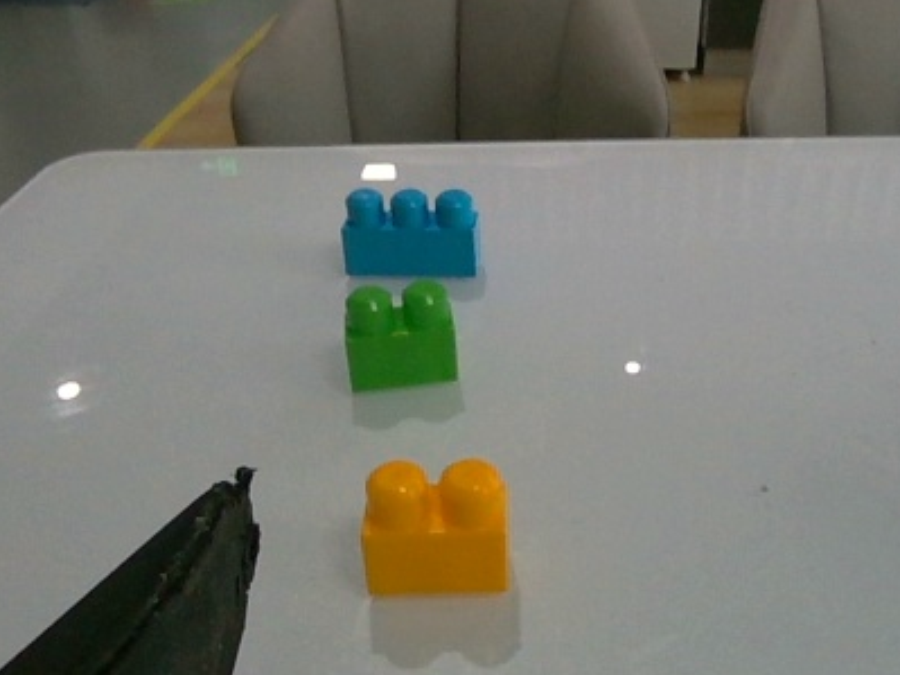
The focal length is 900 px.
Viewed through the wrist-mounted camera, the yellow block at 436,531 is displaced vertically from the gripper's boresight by 21 centimeters down.
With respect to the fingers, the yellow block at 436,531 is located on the left.
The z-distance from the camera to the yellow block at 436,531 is 38 centimeters.
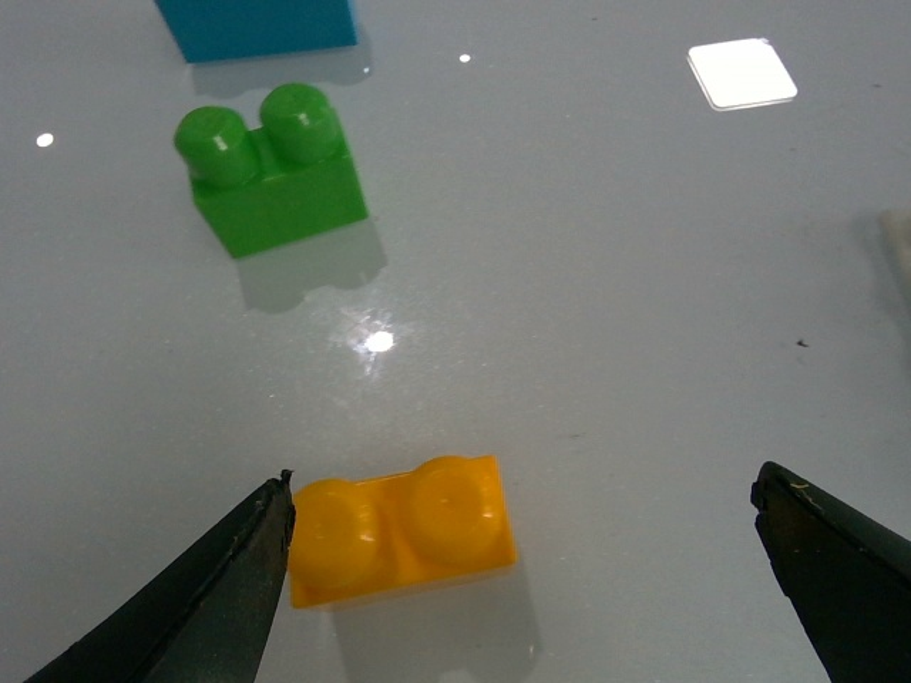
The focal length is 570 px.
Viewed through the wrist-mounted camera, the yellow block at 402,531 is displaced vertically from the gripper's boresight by 5 centimeters down.
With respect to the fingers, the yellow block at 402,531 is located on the left.
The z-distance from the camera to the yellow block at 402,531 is 15 centimeters.
